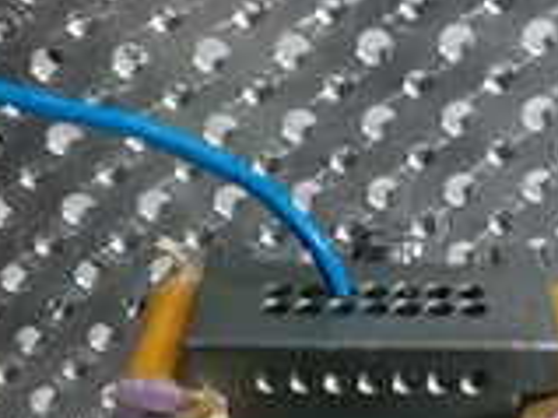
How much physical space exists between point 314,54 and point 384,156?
3.2cm

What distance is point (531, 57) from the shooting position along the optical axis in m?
0.251

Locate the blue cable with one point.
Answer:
(22,96)

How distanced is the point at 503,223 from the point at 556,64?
0.046m

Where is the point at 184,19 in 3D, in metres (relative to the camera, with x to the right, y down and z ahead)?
(-0.023, -0.046, 0.255)

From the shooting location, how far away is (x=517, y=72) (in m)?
0.253

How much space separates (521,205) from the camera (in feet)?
0.883

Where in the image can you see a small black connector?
(370, 324)

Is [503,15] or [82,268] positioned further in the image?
[82,268]

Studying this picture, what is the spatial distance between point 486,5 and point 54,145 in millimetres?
114

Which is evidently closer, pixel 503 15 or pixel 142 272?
pixel 503 15

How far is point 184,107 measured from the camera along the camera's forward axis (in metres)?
0.266

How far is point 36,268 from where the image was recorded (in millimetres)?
291

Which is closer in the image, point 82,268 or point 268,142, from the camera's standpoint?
point 268,142

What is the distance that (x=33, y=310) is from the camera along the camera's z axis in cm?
29.7

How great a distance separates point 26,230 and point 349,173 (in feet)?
0.285

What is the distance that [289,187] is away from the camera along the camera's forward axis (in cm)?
27.4

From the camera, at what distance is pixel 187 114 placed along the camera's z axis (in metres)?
0.267

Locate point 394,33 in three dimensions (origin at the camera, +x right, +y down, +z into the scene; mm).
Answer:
(28, -42, 251)
